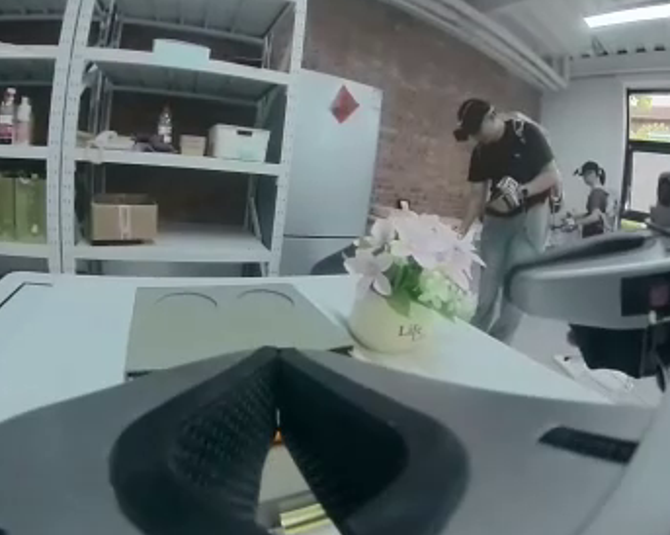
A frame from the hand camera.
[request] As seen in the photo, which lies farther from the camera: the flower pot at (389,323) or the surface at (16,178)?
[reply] The surface at (16,178).
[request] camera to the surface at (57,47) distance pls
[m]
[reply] 0.597 meters.
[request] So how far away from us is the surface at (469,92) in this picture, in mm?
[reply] 2623 millimeters.
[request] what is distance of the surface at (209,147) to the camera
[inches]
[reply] 46.3 inches.
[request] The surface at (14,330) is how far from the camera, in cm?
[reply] 24.2 centimeters.
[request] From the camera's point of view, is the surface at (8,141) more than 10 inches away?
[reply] Yes.
